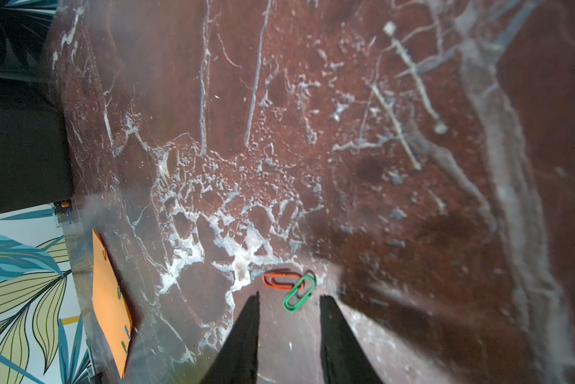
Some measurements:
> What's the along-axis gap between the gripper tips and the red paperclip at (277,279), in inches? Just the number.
1.0
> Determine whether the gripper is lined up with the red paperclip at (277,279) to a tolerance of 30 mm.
yes
